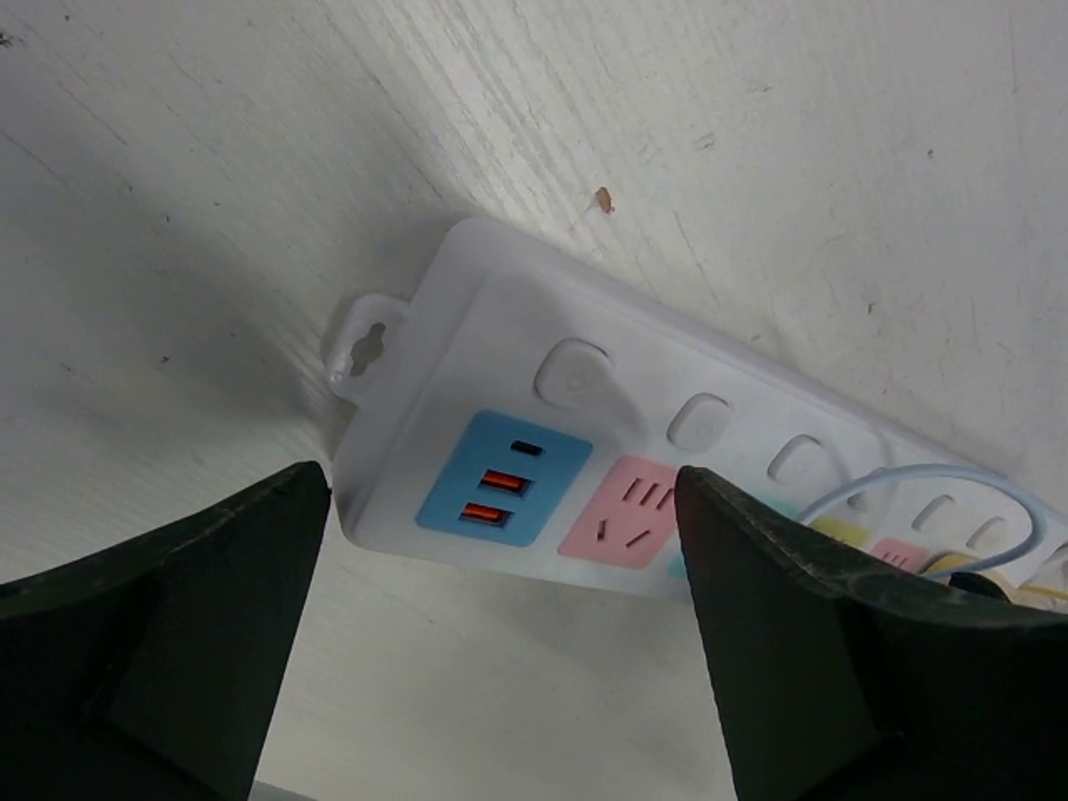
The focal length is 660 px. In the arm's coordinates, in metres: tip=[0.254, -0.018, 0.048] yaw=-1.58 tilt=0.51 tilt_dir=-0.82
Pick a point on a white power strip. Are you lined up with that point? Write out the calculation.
White power strip: at (536, 401)
Spot straight below the gripper: (493, 473)
Gap right in the image: about 0.010 m
Gap up in the image: about 0.017 m
Image right, in the arm's axes = (cos(yaw), sin(yaw)) = (cos(-1.58), sin(-1.58)) = (-0.009, -1.000)
Image up, in the arm's axes = (-sin(yaw), cos(yaw)) = (1.000, -0.009)
Move = gap right * image right + gap up * image up = 0.010 * (-0.009, -1.000) + 0.017 * (1.000, -0.009) = (0.017, -0.010) m
Target = tip + move = (0.254, -0.018) + (0.017, -0.010) = (0.271, -0.028) m
Distance to move = sqrt(0.017^2 + (-0.010)^2) = 0.01972 m
Lined up (within 0.02 m)? 0.01972 < 0.02, so yes
